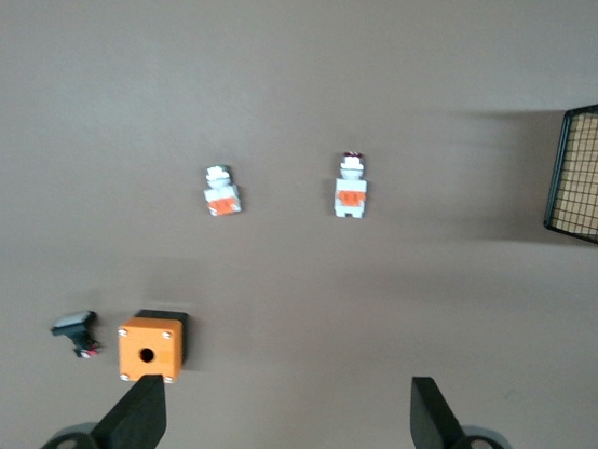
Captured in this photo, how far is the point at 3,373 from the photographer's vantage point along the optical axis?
0.632 meters

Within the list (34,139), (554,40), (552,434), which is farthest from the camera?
(552,434)

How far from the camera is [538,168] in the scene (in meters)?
0.552

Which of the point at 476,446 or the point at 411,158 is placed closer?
the point at 476,446

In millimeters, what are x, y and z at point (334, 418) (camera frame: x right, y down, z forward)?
(54, 296, 624)

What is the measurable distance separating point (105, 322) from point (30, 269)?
0.127m

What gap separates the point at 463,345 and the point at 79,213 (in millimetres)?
579

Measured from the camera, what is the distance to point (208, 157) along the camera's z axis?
569 millimetres

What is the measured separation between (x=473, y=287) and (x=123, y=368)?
496 mm

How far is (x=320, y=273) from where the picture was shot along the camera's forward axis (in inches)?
23.19

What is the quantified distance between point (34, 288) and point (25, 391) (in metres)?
0.167

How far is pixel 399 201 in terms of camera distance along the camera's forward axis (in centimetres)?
56.8

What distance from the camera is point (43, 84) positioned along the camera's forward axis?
561 mm

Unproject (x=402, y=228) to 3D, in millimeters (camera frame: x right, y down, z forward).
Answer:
(142, 5, 574)

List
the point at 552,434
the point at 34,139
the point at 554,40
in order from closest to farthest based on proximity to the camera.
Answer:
the point at 554,40 < the point at 34,139 < the point at 552,434

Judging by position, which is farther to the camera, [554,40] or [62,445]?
[554,40]

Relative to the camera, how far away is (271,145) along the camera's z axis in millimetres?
562

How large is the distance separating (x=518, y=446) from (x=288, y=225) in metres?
0.496

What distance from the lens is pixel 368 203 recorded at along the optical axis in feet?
1.871

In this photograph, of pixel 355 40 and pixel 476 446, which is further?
pixel 355 40

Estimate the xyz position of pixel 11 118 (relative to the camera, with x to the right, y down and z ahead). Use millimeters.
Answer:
(-381, -140, 570)

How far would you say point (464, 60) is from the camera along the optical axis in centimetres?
53.5

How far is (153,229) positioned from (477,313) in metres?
0.475
